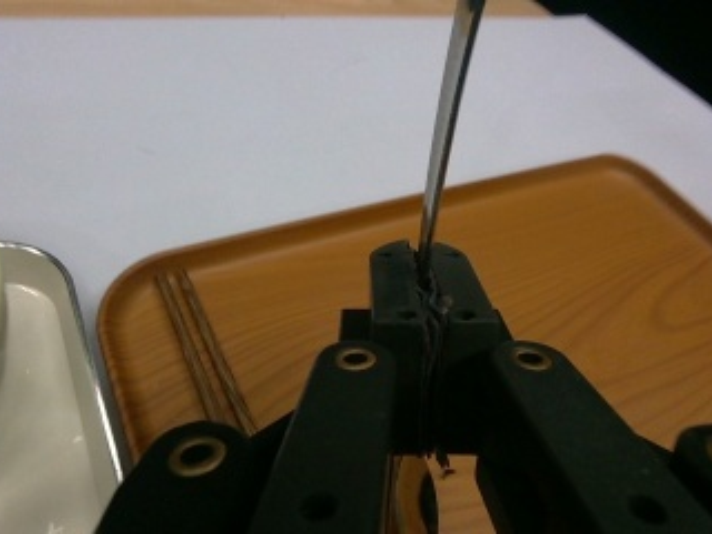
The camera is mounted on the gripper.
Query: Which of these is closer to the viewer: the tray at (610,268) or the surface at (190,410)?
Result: the surface at (190,410)
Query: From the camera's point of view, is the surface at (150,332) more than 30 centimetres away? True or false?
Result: false
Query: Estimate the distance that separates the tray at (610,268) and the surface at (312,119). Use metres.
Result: 0.211 metres
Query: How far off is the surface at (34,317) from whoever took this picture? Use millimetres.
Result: 194 millimetres
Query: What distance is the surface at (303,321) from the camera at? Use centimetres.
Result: 21.8 centimetres
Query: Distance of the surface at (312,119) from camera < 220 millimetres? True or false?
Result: false
